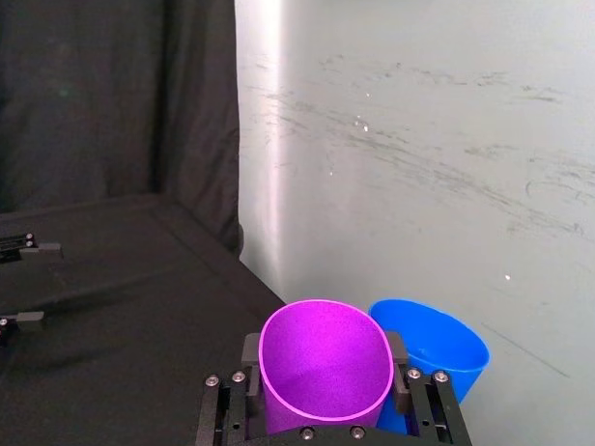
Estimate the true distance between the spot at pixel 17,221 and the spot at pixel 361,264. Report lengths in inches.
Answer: 25.2 inches
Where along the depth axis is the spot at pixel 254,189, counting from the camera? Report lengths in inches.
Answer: 42.6 inches
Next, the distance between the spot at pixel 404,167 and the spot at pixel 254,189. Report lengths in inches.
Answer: 21.0 inches
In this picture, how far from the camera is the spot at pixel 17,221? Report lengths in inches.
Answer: 25.8 inches
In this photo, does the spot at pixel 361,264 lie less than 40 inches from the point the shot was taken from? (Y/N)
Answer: Y
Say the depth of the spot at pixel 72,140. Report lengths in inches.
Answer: 27.7 inches
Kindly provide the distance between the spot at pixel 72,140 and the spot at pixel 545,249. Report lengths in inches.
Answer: 31.1 inches
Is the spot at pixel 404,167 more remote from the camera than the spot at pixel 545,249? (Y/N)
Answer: Y
